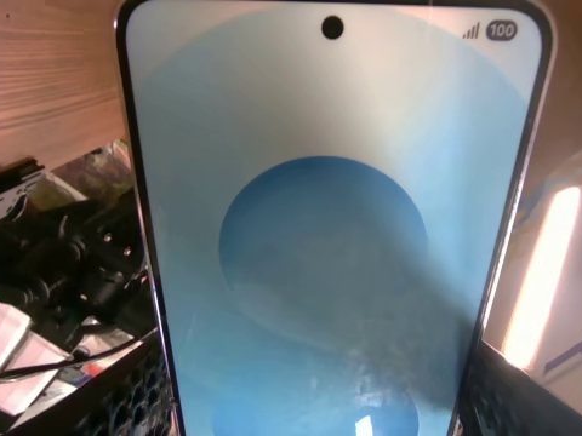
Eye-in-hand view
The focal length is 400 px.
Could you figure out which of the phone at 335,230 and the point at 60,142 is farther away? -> The point at 60,142.
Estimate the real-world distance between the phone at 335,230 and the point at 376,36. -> About 3.5 cm.
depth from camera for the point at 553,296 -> About 178.4 cm.
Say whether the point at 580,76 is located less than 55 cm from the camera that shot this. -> No.
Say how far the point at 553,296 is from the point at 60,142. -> About 204.2 cm.
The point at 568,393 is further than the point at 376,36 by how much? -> About 198.5 cm.
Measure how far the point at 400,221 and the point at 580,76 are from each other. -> About 94.4 cm.
